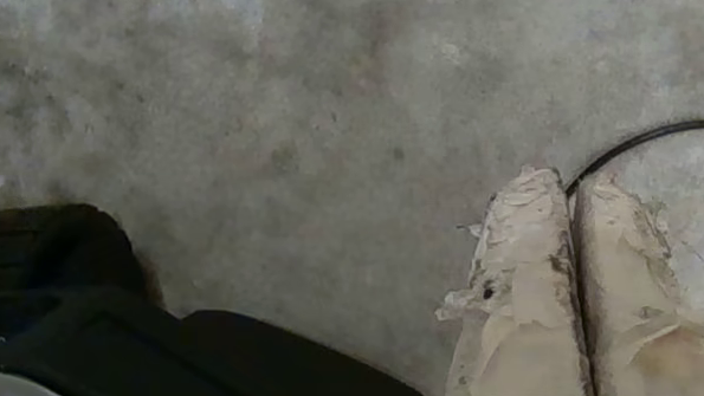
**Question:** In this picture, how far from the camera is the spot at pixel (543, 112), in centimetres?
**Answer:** It's 49 cm away.

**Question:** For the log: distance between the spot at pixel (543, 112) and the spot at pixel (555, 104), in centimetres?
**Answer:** Around 1 cm.

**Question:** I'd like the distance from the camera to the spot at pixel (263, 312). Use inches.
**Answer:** The camera is 23 in from the spot at pixel (263, 312).

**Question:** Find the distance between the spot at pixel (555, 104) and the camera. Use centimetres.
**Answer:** Depth: 49 cm.

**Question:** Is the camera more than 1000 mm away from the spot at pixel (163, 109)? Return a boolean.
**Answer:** false

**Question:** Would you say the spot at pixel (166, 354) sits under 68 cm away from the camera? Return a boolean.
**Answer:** true

